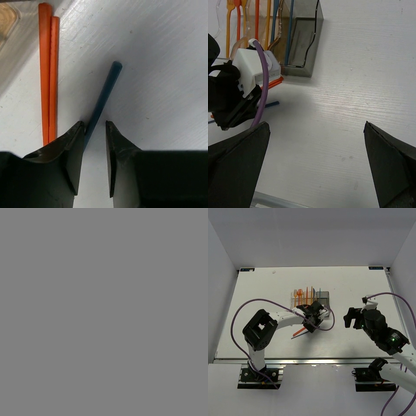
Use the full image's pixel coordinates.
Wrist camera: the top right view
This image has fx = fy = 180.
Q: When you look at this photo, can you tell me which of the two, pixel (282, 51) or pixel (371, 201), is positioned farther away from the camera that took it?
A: pixel (282, 51)
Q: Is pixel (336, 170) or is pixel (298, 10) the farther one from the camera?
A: pixel (298, 10)
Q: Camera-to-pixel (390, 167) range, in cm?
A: 9 cm
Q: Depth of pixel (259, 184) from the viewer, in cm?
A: 36 cm
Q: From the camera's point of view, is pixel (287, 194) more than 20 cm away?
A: yes
